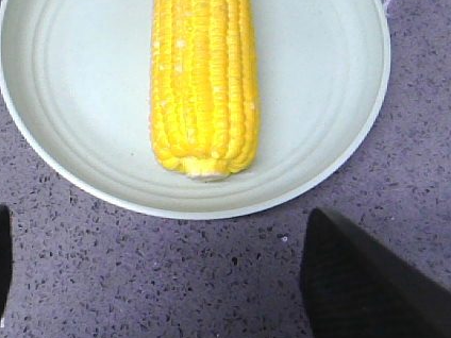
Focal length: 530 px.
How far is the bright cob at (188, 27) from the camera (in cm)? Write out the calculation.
True span ≈ 4.7 cm
Edge pixels: (152, 27), (252, 27)
Apparent span = 252 - 152 = 100 px
Distance from the camera = focal length * true span / apparent span = 530 * 4.7 / 100 = 24.9 cm
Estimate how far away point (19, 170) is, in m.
0.260
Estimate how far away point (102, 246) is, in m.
0.246
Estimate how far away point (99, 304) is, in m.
0.236
